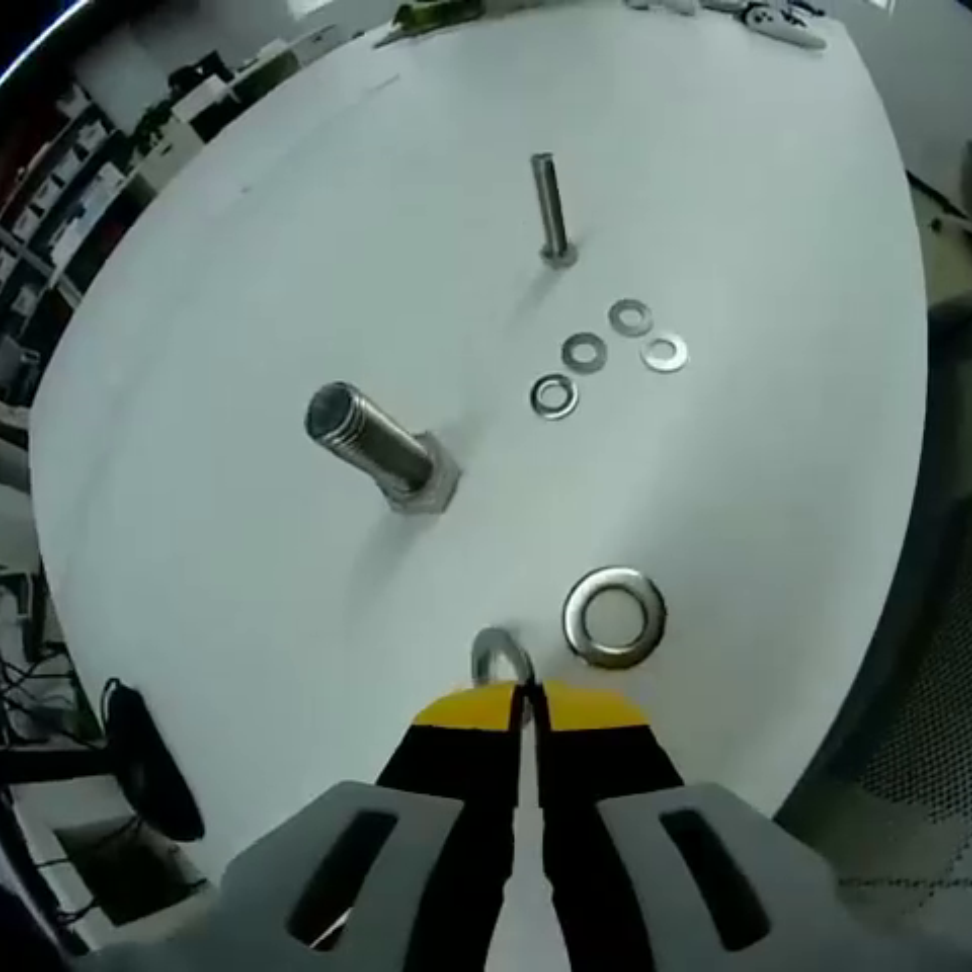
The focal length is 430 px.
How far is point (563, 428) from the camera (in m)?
0.169
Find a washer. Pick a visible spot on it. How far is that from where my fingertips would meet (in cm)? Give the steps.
Where the fingertips would meet: pixel (512, 658), depth ~ 12.4 cm
Washer: pixel (608, 578), depth ~ 15.2 cm
Forward = object depth - fingertip depth = 15.2 - 12.4 = 2.8 cm
Right of the fingertips ~ 3.5 cm
Down from the fingertips ~ -2.0 cm
Total distance = sqrt(forward**2 + right**2 + down**2) = sqrt(2.8**2 + 3.5**2 + (-2.0)**2) = 4.9 cm
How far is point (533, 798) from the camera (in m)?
0.135
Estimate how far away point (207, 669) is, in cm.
17.5
